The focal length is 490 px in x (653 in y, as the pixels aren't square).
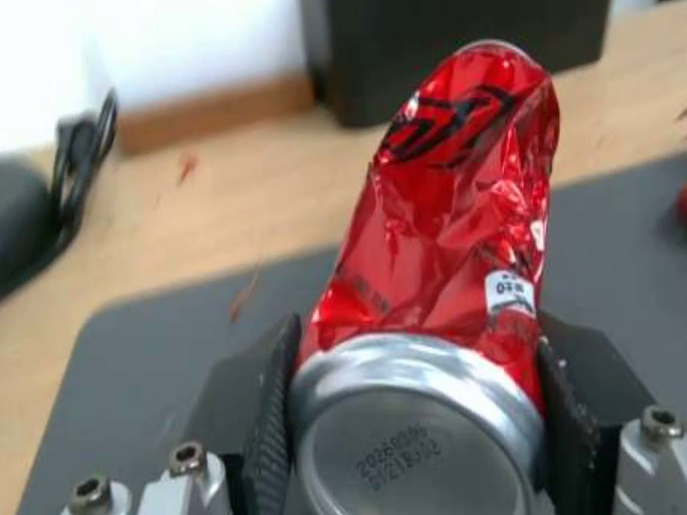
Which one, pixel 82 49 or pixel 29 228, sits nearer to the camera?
pixel 29 228

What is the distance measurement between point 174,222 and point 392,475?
0.235m

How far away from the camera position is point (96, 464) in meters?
0.174

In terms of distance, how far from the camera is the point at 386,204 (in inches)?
5.04

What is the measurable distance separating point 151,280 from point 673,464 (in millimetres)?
242

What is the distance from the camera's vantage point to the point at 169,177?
1.153ft

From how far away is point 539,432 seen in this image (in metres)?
0.094

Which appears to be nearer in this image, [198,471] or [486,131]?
[198,471]

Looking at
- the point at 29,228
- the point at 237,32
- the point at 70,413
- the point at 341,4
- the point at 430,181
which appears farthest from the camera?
the point at 237,32

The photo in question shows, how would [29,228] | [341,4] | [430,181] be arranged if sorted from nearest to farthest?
[430,181], [29,228], [341,4]

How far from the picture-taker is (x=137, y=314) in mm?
236

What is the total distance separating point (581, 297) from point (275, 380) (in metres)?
0.149

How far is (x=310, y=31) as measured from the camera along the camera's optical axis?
382 mm

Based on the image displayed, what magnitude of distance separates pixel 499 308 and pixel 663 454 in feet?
0.127

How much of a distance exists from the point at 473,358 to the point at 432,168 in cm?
4.9

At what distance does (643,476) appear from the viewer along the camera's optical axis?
0.243ft

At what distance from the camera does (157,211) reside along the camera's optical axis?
0.315 m

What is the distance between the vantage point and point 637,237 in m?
0.222

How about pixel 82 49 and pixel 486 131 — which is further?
pixel 82 49

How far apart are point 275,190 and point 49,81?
238 millimetres

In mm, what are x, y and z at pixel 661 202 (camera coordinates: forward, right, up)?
(239, 159, 21)

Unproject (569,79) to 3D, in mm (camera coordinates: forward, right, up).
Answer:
(379, 176, 103)

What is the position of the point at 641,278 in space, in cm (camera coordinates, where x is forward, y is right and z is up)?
(20.1, 12.6, -0.7)
